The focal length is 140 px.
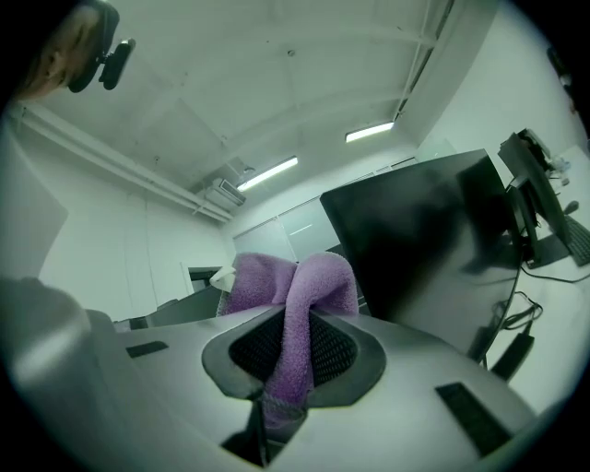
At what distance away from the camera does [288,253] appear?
286.5cm

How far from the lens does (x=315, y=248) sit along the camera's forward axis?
9.119 feet

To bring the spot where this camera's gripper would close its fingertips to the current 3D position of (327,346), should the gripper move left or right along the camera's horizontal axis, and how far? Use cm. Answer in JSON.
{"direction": "right", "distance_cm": 2.8}

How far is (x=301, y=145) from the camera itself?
292.4cm

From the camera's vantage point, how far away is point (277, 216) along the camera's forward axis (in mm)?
3009

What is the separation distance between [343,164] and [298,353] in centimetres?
347.5

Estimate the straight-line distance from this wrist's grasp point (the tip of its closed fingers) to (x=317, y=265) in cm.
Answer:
3.8

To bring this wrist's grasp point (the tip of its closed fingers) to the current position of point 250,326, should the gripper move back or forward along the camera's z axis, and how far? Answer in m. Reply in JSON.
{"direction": "back", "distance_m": 0.040}

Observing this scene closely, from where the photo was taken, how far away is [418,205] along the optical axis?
0.387ft

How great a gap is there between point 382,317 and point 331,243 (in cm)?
271.5

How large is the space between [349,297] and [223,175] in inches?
132.62

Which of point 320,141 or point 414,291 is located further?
point 320,141

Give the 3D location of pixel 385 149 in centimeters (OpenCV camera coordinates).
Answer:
(224.1, -210.9, 278.1)

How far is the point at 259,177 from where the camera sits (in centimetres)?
234.7

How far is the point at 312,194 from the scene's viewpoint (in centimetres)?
294.0

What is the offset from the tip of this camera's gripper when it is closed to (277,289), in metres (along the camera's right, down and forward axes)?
(-0.008, -0.008, 0.003)

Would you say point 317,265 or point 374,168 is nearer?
point 317,265

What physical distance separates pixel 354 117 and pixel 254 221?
3353mm

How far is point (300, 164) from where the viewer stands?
3066mm

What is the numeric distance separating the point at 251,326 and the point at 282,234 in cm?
288.6

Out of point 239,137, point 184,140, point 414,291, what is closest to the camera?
point 414,291

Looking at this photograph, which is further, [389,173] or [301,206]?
[301,206]

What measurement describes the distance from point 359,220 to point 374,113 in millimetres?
4183

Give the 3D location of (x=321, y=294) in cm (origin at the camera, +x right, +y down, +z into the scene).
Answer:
(2.0, 4.5, 9.9)

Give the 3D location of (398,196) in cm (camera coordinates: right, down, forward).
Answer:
(10.4, -3.8, 11.9)

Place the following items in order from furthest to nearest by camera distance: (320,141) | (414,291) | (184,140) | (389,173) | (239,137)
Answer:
(320,141), (239,137), (184,140), (389,173), (414,291)

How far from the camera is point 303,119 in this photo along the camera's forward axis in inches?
86.30
